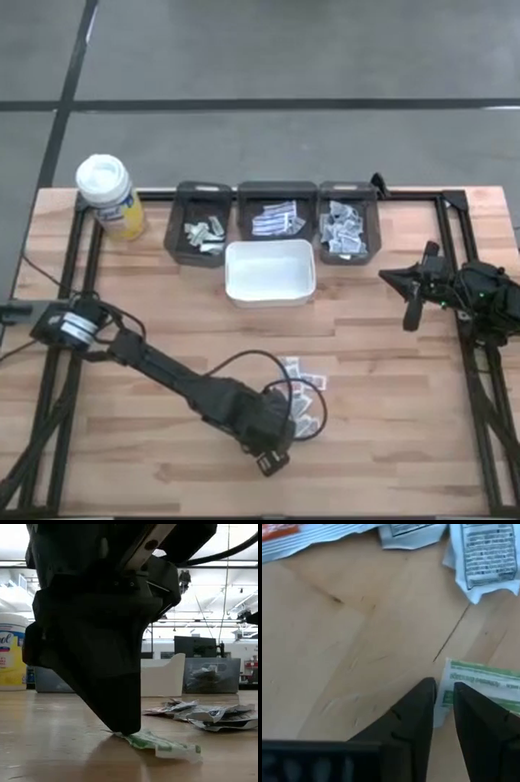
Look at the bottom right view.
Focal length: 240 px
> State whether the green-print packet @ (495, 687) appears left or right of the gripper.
right
